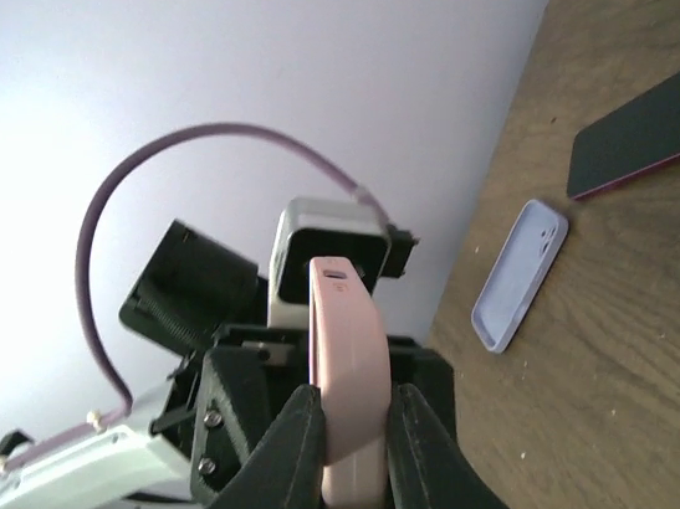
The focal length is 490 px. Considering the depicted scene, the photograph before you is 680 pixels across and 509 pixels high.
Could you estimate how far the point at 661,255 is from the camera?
32.8 cm

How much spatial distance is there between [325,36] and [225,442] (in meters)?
0.574

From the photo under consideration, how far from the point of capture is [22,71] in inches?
23.95

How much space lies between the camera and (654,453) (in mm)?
296

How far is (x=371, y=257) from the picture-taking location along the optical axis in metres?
0.202

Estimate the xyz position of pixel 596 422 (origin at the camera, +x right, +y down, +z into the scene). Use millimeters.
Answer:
(184, 121, 347)

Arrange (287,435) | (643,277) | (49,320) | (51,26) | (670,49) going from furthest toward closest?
(49,320), (51,26), (670,49), (643,277), (287,435)

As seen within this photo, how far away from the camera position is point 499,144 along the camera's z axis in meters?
0.624

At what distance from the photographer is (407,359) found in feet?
0.722

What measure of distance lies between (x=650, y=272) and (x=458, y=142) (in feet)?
1.320

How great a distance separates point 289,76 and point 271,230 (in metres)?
0.213

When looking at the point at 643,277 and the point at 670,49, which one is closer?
the point at 643,277

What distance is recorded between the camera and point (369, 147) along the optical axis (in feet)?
2.236

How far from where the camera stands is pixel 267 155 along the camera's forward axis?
0.668 m

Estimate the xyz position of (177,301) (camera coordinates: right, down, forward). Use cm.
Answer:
(-9.3, 2.6, 27.8)

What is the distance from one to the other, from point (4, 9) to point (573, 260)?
0.710m

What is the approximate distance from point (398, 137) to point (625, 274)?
0.396 metres

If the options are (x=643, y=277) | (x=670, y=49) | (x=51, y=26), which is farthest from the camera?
(x=51, y=26)

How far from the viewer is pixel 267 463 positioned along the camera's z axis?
0.208 feet

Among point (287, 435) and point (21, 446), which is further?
point (21, 446)

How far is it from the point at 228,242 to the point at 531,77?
17.94 inches

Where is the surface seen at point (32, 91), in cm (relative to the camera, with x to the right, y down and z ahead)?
(-39.3, -20.9, 61.5)
